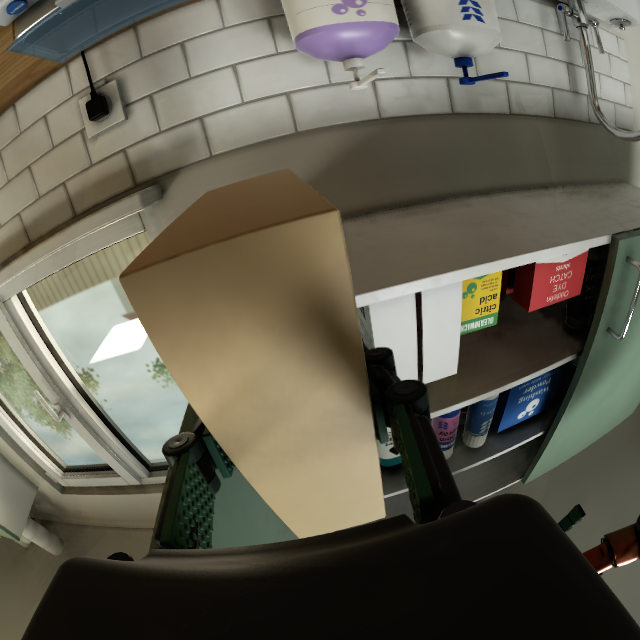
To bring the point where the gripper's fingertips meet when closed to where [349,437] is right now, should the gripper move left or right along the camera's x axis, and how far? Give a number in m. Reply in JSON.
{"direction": "right", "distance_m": 0.025}

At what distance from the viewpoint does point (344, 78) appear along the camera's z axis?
0.428 metres

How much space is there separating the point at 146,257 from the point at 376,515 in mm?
186

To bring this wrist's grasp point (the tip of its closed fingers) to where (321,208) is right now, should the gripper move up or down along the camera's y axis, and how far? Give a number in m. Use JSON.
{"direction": "up", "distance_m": 0.062}

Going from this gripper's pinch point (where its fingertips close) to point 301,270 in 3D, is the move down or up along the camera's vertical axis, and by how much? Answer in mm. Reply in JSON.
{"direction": "up", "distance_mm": 47}

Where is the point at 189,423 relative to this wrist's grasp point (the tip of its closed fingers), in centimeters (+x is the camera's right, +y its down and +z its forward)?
(-8.4, 4.2, 4.6)

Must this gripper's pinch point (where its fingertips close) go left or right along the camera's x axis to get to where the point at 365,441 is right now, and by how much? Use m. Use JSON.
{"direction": "right", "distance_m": 0.032}

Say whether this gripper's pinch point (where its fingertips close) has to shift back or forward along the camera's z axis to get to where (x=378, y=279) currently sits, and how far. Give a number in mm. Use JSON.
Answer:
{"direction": "forward", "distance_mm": 166}

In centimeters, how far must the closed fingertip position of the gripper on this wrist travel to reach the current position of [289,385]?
7.1

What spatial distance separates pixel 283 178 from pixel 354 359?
0.332 ft

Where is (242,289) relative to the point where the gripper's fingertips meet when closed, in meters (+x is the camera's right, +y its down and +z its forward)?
(-0.006, -0.043, -0.089)

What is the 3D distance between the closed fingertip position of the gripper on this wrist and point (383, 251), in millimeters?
275

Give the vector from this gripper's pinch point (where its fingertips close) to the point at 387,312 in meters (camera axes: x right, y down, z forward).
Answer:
(0.089, -0.043, 0.183)

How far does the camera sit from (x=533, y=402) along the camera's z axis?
0.586 meters

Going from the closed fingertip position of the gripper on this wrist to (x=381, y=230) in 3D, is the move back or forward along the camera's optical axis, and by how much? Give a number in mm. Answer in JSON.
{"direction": "forward", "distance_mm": 298}

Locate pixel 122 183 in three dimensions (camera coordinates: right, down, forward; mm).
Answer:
(-361, -249, 458)

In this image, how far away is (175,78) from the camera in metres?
0.381

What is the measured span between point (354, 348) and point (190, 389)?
5.3 centimetres

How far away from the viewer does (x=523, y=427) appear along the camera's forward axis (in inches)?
24.52

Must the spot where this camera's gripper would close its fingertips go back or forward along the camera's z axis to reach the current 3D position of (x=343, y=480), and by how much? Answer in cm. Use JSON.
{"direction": "back", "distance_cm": 3.2}
